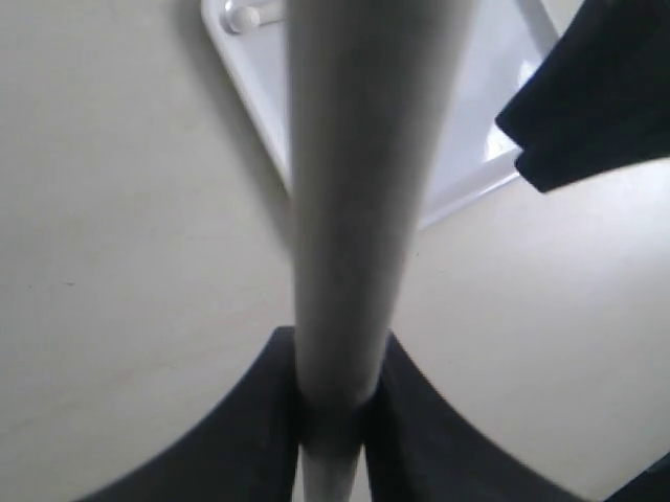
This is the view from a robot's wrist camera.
### Order the spot at [164, 482] and the spot at [577, 398] by distance to the camera: which is closest?
The spot at [164, 482]

### Need the closer of the spot at [607, 217] and the spot at [69, 179] to the camera.
The spot at [69, 179]

### How far away from the viewer does the spot at [464, 209] sit, in mm? No need to be exact.
357 mm

### Which is closer to the camera if you compare the spot at [213, 246] and the spot at [448, 474]?
The spot at [448, 474]

